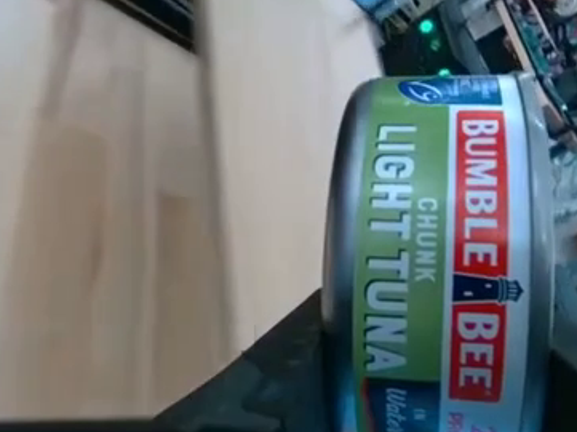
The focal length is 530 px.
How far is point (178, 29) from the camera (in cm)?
48.8
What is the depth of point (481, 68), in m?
3.344
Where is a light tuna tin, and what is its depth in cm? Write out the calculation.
Pixel: (445, 268)
Edges: (322, 269), (552, 283)
Size in pixels = √((552 - 322)² + (283 - 269)²) = 230 px
Real size ≈ 3.5 cm
Depth = focal length · real size / size in pixels = 530 · 3.5 / 230 = 8.1 cm
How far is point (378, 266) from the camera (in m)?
0.079
